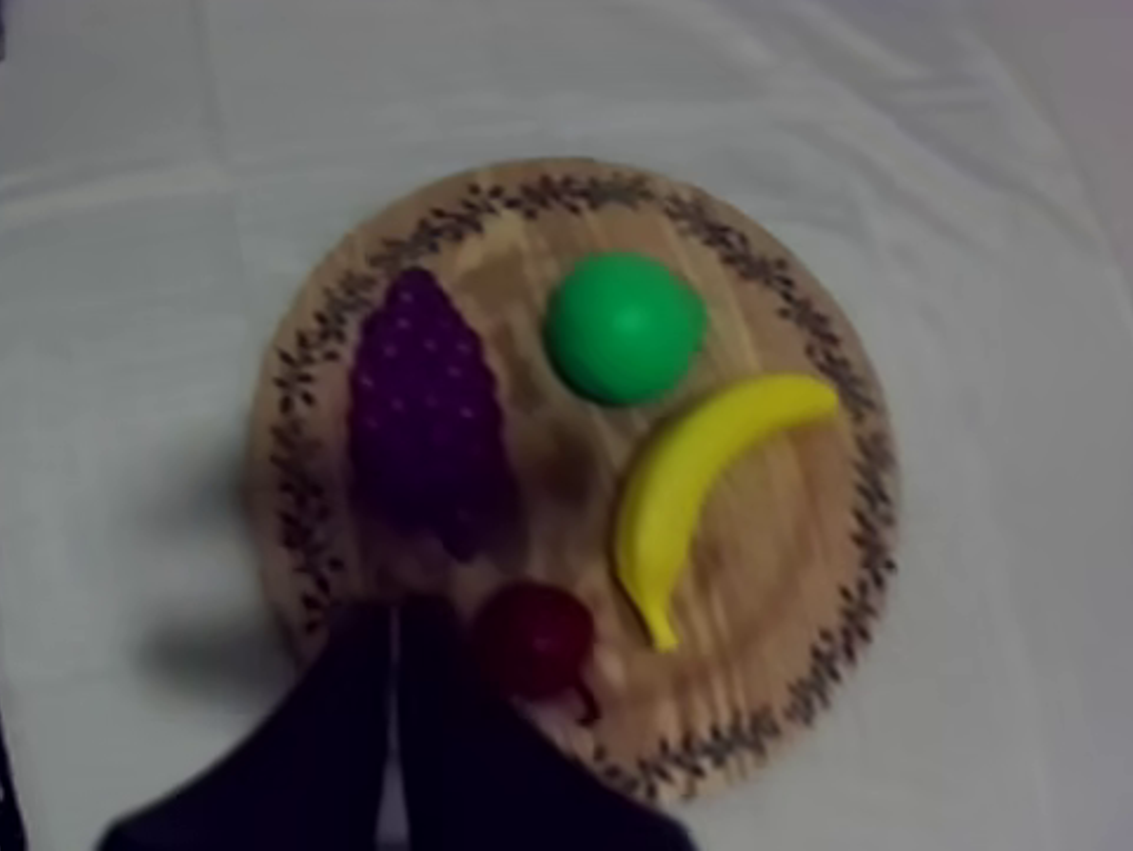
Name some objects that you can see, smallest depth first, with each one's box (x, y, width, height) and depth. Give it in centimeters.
purple grape bunch: [349, 269, 169, 292]; 35.8 cm
green ball: [544, 252, 163, 153]; 36.5 cm
yellow banana: [612, 375, 227, 276]; 36.8 cm
round wooden board: [247, 158, 650, 643]; 38.8 cm

